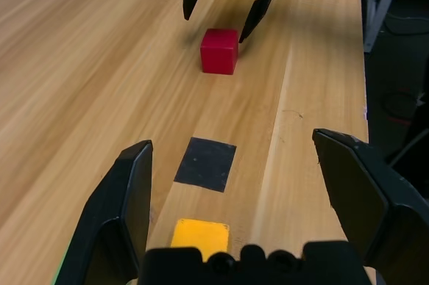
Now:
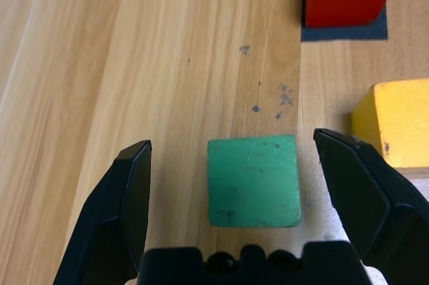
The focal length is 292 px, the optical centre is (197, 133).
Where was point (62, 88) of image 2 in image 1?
[2, 168]
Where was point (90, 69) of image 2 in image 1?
[28, 159]
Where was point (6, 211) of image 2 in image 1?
out of view
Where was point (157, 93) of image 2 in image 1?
[67, 187]
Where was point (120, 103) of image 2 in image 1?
[38, 188]
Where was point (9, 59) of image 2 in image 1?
out of view
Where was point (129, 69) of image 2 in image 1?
[55, 165]
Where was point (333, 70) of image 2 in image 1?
[185, 198]
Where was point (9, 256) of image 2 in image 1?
out of view
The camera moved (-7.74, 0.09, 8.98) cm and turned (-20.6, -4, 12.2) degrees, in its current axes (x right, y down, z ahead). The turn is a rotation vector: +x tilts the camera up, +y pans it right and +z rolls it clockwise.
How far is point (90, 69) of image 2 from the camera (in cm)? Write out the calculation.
In image 1: (28, 159)
Lens distortion: small
With the camera's turn undone = (28, 159) rotated by (20.6, 4, -12.2) degrees = (50, 87)
Parallax in x = 50 - 90 = -40 px
Pixels from centre = 50 - 197 = -147 px
Depth = (focal length × move right - pixels from centre × move ahead) / parallax = (292 × (-7.74) - (-147) × 8.98) / (-40) = (-2260.08 - (-1320.06)) / (-40) = -940.02 / (-40) = 23.5 cm
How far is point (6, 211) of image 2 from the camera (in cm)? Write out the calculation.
In image 1: out of view, so can't triangulate
Depth ≈ 20.9 cm
